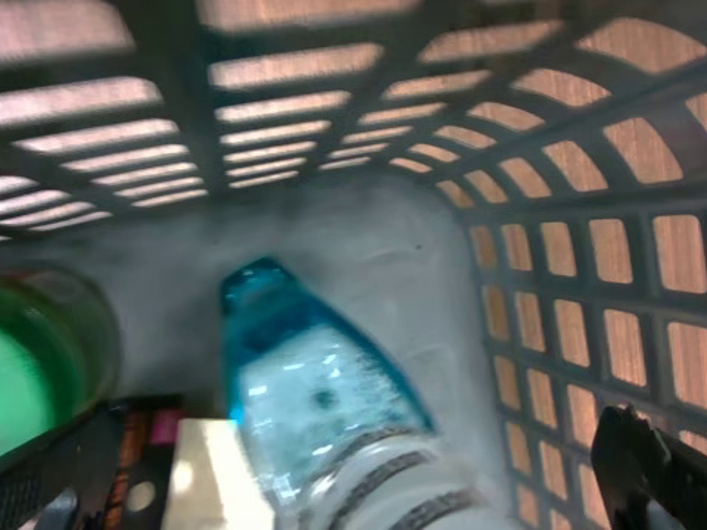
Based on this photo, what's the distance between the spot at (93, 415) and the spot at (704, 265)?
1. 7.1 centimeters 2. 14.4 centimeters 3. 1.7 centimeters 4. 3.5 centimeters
2.
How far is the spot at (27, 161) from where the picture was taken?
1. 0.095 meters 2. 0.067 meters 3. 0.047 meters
1.
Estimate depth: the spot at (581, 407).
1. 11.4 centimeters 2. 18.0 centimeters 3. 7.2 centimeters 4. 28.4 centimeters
2.
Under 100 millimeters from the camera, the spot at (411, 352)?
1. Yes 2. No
2.
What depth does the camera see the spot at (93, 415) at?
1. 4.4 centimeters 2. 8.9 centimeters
2.
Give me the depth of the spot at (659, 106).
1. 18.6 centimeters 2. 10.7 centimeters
2.
